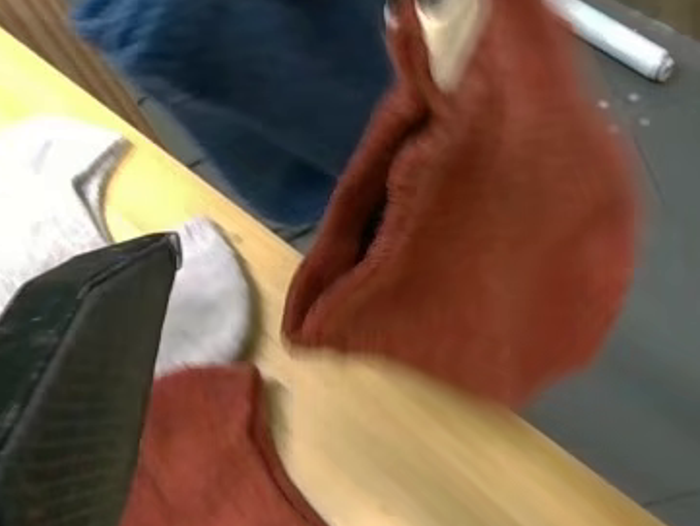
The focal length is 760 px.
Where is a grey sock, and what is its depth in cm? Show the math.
Pixel: (206, 311)
Opposite edges: (199, 364), (220, 234)
Size in the image = √((220 - 199)² + (364 - 234)²) = 132 px
Real size ≈ 5.2 cm
Distance = focal length × real size / size in the image = 760 × 5.2 / 132 = 29.9 cm
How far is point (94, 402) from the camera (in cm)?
7.5
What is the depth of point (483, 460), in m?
0.26
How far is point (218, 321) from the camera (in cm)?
29.3
